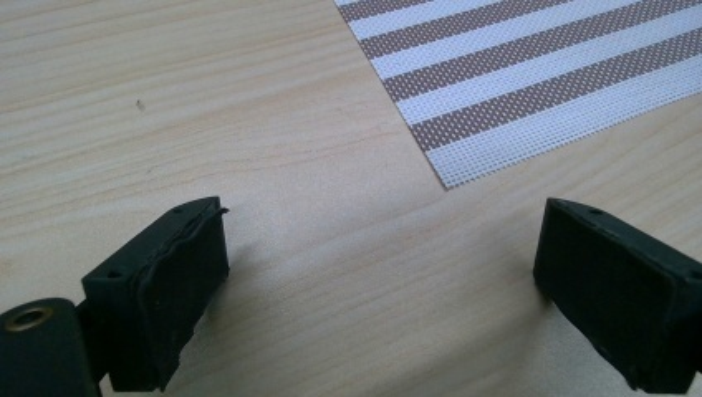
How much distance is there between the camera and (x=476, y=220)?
0.107 meters

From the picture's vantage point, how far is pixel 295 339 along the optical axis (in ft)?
0.300

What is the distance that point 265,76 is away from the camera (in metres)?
0.132

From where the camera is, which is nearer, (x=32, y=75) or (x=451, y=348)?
(x=451, y=348)

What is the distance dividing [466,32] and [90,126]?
0.143 meters

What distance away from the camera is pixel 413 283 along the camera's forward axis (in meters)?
0.098

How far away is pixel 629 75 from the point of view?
0.133m

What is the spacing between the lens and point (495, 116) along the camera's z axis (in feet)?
0.406

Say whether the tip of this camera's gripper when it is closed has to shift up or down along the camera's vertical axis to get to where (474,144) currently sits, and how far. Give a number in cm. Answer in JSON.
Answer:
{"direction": "up", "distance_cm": 2.4}

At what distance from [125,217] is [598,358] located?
136 millimetres

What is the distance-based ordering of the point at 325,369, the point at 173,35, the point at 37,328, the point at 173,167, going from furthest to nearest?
the point at 173,35 > the point at 173,167 > the point at 325,369 > the point at 37,328

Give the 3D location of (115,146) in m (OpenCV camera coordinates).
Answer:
(-0.077, -0.017, 0.118)

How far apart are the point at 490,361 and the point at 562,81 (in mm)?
103

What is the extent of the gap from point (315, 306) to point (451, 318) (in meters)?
0.036

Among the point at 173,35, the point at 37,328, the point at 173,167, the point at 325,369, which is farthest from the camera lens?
the point at 173,35

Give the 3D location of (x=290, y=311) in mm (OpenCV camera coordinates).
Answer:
(-15, 30, 94)

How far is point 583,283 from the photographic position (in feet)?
0.227

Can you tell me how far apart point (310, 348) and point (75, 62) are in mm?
138

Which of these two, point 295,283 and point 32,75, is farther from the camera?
point 32,75

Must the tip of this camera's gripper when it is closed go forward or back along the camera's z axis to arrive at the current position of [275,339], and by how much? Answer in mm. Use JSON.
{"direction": "back", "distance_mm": 21}

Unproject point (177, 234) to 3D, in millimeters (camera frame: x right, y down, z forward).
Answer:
(-34, 7, 72)

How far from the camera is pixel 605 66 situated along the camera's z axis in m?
0.135

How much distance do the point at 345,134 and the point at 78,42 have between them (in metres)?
0.115

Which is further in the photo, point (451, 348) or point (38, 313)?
point (451, 348)

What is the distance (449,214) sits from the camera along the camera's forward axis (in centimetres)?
10.7

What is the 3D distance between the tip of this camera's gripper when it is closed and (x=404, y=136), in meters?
0.029

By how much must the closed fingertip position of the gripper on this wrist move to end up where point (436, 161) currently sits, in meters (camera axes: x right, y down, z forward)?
(0.017, -0.018, 0.003)
